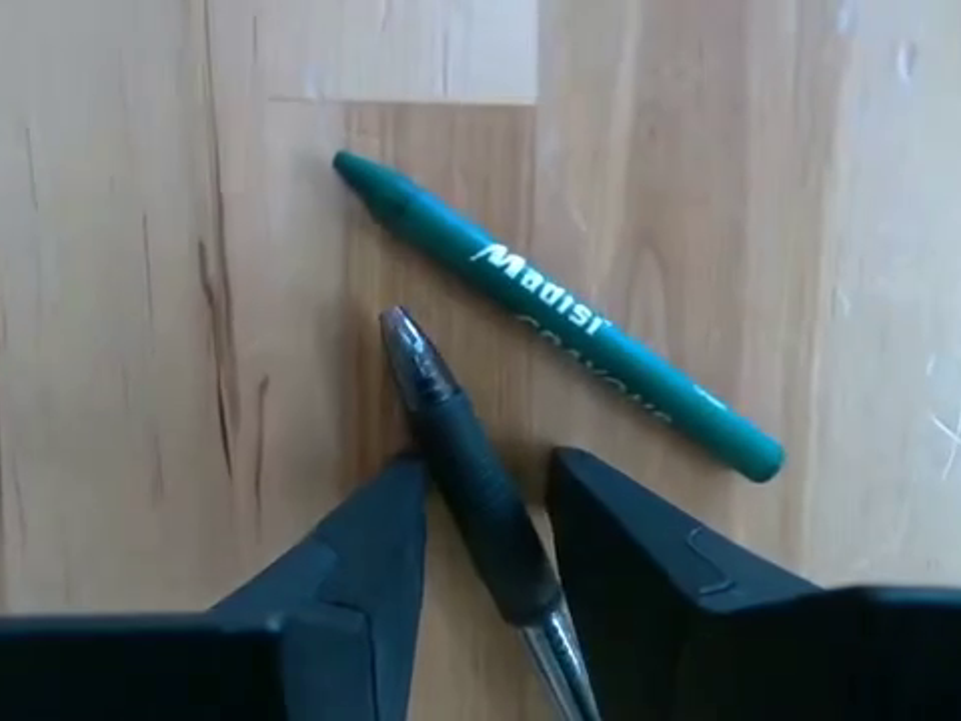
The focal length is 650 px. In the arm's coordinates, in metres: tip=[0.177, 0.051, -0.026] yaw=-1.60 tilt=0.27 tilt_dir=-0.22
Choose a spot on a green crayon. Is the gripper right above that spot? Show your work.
Green crayon: at (553, 315)
Where the gripper would land: (483, 475)
Gap right in the image: about 0.007 m
Gap up in the image: about 0.026 m
Image right, in the arm's axes = (cos(yaw), sin(yaw)) = (cos(-1.60), sin(-1.60)) = (-0.029, -1.000)
Image up, in the arm's axes = (-sin(yaw), cos(yaw)) = (1.000, -0.029)
Move = gap right * image right + gap up * image up = 0.007 * (-0.029, -1.000) + 0.026 * (1.000, -0.029) = (0.026, -0.008) m
Target = tip + move = (0.177, 0.051) + (0.026, -0.008) = (0.203, 0.043) m
Length of the move = sqrt(0.026^2 + (-0.008)^2) = 0.027 m
Lined up (within 0.02 m)? 0.027 >= 0.02, so no
